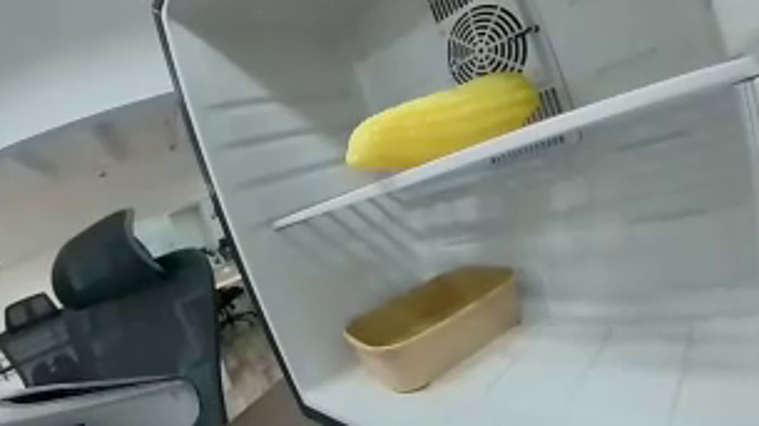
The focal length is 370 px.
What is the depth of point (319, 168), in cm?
40.1
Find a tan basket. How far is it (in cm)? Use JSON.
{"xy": [414, 340], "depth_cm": 29.8}
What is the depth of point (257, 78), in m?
0.364
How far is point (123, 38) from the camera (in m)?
2.122
